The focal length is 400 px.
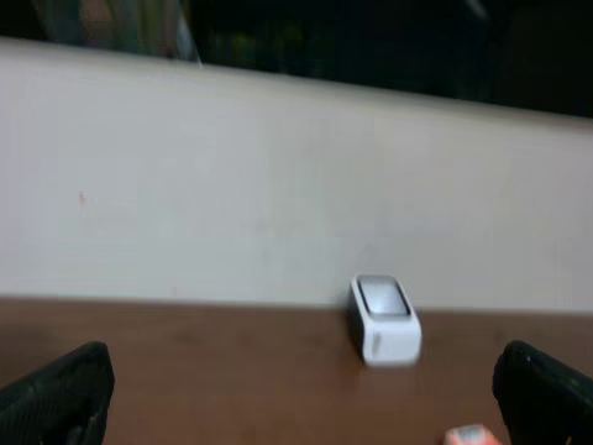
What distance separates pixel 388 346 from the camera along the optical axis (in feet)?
1.86

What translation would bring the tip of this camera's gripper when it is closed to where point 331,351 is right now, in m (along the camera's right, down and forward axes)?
(0.053, 0.157, 0.497)

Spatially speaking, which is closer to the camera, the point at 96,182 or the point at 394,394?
the point at 394,394

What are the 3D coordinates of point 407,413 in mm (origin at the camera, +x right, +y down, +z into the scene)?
(136, 236, 491)

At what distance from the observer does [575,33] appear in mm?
694

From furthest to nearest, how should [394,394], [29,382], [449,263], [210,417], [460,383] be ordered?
[449,263]
[460,383]
[394,394]
[210,417]
[29,382]

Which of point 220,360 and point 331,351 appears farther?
point 331,351

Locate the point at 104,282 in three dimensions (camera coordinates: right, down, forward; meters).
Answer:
(-0.309, 0.096, 0.643)

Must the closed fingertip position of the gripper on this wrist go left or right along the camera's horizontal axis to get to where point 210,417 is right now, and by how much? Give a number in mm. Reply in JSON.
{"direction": "left", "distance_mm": 96}

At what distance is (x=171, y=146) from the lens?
23.61 inches

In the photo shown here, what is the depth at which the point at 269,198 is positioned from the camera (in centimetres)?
64.7

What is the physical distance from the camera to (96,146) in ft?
1.91

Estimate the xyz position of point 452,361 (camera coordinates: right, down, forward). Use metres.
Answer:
(0.236, 0.210, 0.603)

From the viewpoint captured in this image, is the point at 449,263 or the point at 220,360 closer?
the point at 220,360

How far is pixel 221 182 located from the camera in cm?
62.8

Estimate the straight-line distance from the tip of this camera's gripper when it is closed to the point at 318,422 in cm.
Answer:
41.6

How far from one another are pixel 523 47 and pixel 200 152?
0.58 meters

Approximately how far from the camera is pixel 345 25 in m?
0.63

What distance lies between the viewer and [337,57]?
25.08 inches

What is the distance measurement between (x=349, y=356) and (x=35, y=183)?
0.53 metres

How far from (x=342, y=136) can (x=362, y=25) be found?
0.18 meters

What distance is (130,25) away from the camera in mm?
576

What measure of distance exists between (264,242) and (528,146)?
48.6 cm

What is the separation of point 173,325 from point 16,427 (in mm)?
567

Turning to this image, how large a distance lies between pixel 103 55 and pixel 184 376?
0.46m

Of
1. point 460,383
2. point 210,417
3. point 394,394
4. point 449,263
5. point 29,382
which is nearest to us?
point 29,382

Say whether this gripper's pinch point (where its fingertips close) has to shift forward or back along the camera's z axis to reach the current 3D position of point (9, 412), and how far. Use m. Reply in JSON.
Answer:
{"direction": "back", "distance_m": 0.030}
